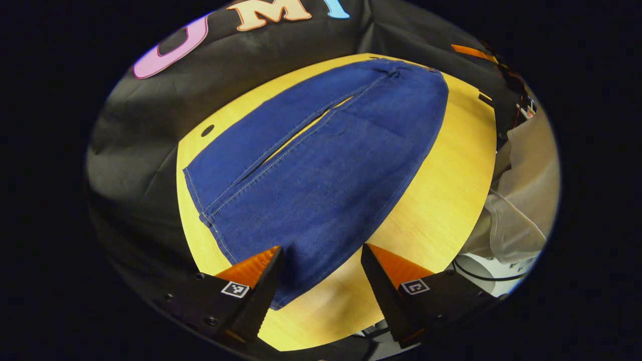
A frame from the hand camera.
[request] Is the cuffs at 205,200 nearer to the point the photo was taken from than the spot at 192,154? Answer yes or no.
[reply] Yes.
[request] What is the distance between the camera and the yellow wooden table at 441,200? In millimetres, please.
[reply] 146 mm.
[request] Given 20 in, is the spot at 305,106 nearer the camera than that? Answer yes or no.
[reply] Yes.
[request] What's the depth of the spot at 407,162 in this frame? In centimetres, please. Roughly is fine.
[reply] 18 cm.
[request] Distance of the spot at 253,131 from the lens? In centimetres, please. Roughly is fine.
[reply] 23 cm.
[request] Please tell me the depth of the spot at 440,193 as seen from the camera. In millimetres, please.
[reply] 151 mm.
